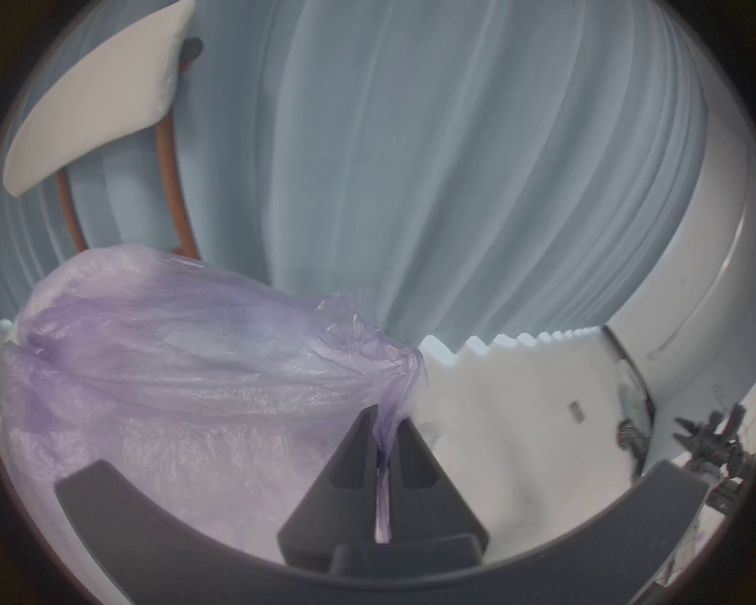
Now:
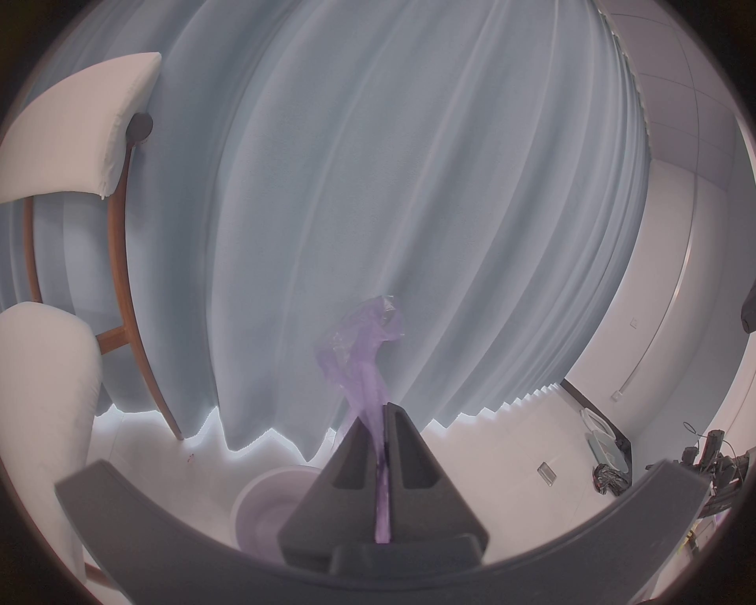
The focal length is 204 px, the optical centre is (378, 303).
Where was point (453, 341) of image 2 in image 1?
[502, 251]
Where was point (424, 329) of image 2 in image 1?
[474, 229]
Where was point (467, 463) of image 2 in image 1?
[503, 385]
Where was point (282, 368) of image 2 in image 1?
[334, 270]
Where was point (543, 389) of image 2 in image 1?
[585, 330]
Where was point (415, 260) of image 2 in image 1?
[465, 157]
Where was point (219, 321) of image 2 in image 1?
[278, 213]
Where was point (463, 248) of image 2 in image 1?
[513, 145]
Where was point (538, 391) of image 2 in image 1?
[579, 330]
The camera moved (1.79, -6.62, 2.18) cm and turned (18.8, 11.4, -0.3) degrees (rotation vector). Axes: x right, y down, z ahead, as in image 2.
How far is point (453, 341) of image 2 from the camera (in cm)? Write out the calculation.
Match in image 1: (502, 251)
Lens distortion: too large to triangulate
Estimated depth ≈ 52.2 cm
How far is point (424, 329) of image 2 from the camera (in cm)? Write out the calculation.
Match in image 1: (474, 229)
Lens distortion: too large to triangulate
Estimated depth ≈ 40.5 cm
